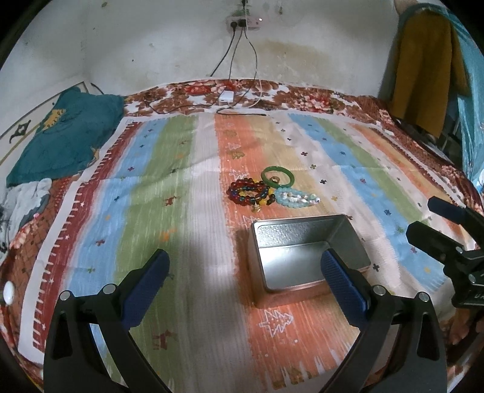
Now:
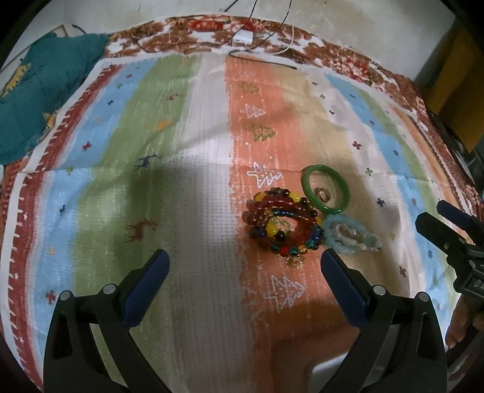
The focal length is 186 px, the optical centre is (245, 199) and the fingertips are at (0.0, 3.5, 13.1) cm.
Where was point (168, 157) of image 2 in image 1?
[186, 168]
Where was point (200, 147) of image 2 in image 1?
[203, 163]
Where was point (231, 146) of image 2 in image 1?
[219, 162]
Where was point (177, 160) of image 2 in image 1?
[191, 170]
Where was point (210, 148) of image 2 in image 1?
[208, 164]
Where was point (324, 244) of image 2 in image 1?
[276, 202]
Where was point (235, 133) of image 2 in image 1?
[221, 156]
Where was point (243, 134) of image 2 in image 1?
[225, 156]
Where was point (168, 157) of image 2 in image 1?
[185, 168]
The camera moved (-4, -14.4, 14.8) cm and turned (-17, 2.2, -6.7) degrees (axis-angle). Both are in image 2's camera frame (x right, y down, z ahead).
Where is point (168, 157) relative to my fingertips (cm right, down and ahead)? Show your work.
Same point in image 1: (186, 168)
Lens distortion: small
With the camera's turn undone = (186, 168) rotated by (17, -2.2, 6.7) degrees = (179, 97)
Parallax in y = 97 - 157 = -60 px
Pixels from centre = 97 - 199 = -102 px
Depth = (focal length * move down - pixels from centre * move ahead) / parallax = (186 * (-14.4) - (-102) * 14.8) / (-60) = (-2678.4 - (-1509.6)) / (-60) = -1168.8 / (-60) = 19.5 cm
Right of the camera: about -8.7 cm
Down from the camera: about -4.8 cm
From the fingertips = (right, down, depth) - fingertips = (-8.7, -4.8, 19.5) - (0.0, 3.5, 13.1) = (-8.7, -8.3, 6.4) cm
If I closed now, would that point be between the fingertips? no
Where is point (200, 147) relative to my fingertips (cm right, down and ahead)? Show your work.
Same point in image 1: (203, 163)
Lens distortion: small
With the camera's turn undone = (203, 163) rotated by (17, -2.2, 6.7) degrees = (199, 94)
Parallax in y = 94 - 147 = -53 px
Pixels from centre = 94 - 199 = -105 px
Depth = (focal length * move down - pixels from centre * move ahead) / parallax = (186 * (-14.4) - (-105) * 14.8) / (-53) = (-2678.4 - (-1554)) / (-53) = -1124.4 / (-53) = 21.2 cm
Right of the camera: about -5.4 cm
Down from the camera: about -6.3 cm
From the fingertips = (right, down, depth) - fingertips = (-5.4, -6.3, 21.2) - (0.0, 3.5, 13.1) = (-5.4, -9.8, 8.1) cm
If I closed now, would that point be between the fingertips? no
